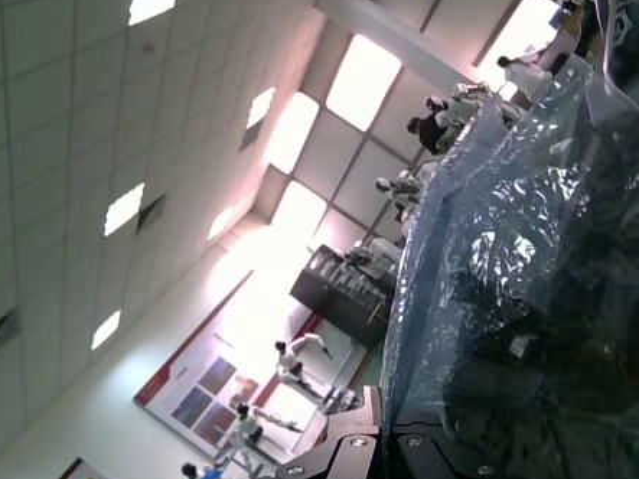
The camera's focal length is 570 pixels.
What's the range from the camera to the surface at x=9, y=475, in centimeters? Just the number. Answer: 745.5
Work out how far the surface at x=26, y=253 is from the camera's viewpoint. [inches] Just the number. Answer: 208.7
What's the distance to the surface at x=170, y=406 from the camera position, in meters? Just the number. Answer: 8.181
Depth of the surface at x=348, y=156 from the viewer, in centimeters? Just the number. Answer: 900.5
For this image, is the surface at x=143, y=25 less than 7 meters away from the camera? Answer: Yes
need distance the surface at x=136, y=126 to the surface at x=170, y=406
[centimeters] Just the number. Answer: 429.7
